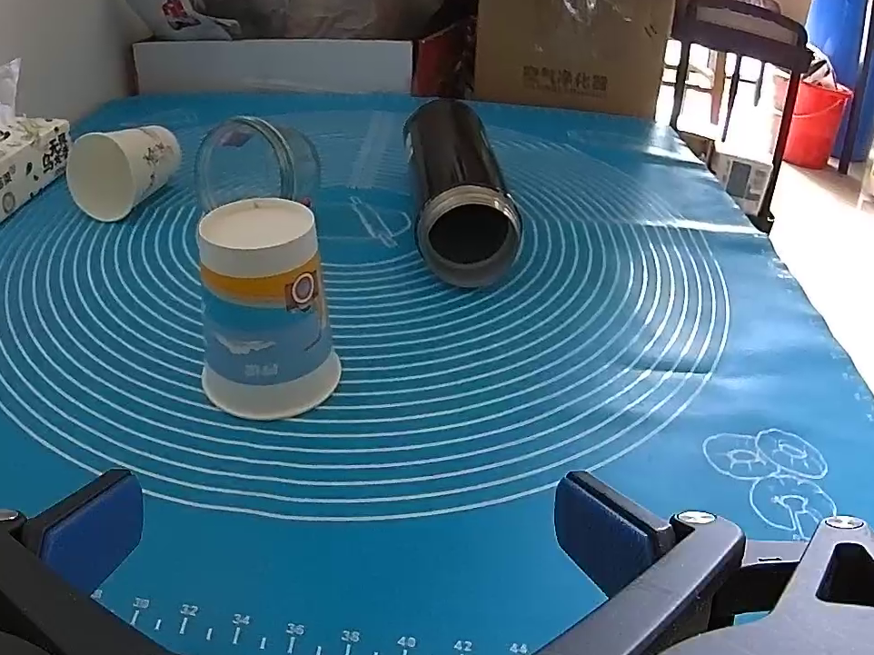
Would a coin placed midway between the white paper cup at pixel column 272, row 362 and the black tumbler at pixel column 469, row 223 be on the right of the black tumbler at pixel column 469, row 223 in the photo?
no

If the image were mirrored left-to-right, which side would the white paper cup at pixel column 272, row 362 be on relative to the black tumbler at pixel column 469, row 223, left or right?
right

